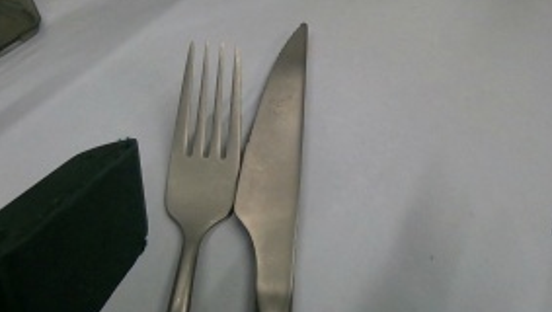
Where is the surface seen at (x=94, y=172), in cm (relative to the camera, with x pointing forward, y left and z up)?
(7.2, 2.9, -0.3)

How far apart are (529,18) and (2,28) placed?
25.1 centimetres

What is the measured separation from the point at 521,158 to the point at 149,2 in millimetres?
180

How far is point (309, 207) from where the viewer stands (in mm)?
146

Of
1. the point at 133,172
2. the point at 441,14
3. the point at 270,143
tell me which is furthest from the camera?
the point at 441,14

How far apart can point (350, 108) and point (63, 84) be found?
113 millimetres

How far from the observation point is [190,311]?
0.409 feet

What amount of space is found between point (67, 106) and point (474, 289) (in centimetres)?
15.7

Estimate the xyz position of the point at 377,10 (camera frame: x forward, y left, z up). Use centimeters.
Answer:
(21.0, -5.2, 7.5)

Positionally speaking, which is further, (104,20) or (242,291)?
(104,20)

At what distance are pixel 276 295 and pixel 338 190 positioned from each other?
4.4 centimetres

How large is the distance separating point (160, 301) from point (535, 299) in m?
0.12

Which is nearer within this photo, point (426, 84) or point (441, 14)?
point (426, 84)

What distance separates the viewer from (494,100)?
0.18 metres

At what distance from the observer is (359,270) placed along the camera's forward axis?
13.4 cm

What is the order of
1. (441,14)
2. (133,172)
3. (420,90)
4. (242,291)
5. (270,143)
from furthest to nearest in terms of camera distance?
(441,14), (420,90), (270,143), (242,291), (133,172)

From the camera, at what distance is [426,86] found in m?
0.18

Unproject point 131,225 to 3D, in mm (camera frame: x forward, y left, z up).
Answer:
(82, 26, -13)

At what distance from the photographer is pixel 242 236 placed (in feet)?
0.45

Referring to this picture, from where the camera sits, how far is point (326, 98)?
17.4 centimetres

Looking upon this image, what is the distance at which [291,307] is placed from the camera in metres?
0.13

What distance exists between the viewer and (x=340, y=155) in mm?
159

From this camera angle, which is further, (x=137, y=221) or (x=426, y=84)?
(x=426, y=84)
